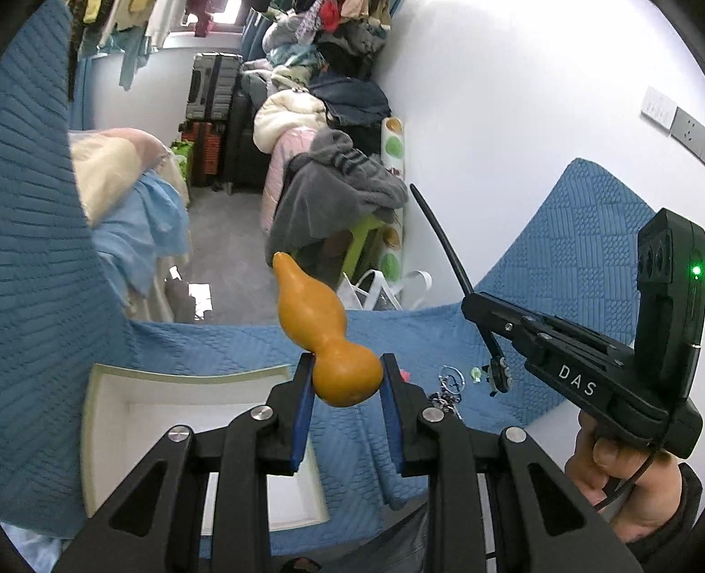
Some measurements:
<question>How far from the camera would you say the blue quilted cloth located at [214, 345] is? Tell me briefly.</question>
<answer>Roughly 393 mm from the viewpoint.</answer>
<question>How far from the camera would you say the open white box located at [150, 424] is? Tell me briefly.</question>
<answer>Roughly 264 mm from the viewpoint.</answer>
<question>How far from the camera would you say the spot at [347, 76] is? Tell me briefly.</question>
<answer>Roughly 1042 mm from the viewpoint.</answer>
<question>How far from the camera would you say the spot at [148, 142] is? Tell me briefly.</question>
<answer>Roughly 407 mm from the viewpoint.</answer>
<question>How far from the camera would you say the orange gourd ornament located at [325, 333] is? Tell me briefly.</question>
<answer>Roughly 113 mm from the viewpoint.</answer>
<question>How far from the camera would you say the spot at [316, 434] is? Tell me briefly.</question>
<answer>Roughly 345 mm from the viewpoint.</answer>
